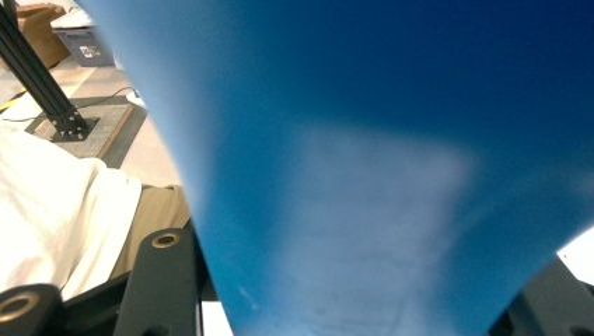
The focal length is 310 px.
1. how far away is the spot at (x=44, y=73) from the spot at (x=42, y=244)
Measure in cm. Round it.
Close to 145 centimeters.
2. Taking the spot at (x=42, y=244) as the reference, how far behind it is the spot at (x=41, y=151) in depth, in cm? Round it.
The spot at (x=41, y=151) is farther by 7 centimeters.
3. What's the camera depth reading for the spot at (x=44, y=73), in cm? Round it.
133 centimeters.
